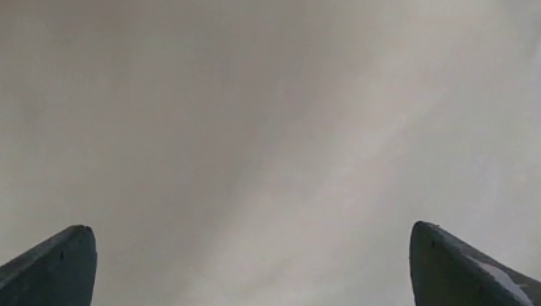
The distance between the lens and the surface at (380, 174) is 9.8 inches.
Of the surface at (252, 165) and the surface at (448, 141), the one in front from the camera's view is the surface at (252, 165).
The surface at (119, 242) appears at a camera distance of 7.8 inches.
